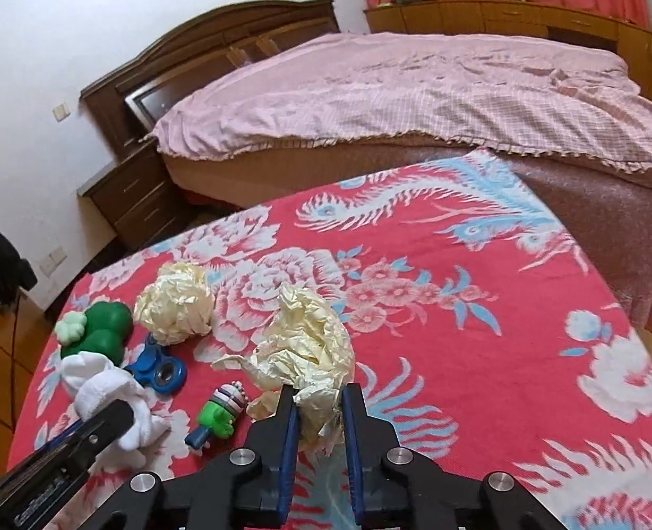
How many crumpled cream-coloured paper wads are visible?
Two wads
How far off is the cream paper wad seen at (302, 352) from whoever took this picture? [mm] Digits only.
117
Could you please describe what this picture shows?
A black gripper holds a crumpled piece of cream paper above a red floral cloth on which several small items rest, with a bed and a wooden nightstand in the background.
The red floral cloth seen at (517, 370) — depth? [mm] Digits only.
141
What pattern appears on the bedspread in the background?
The pink bedspread has a small checked pattern.
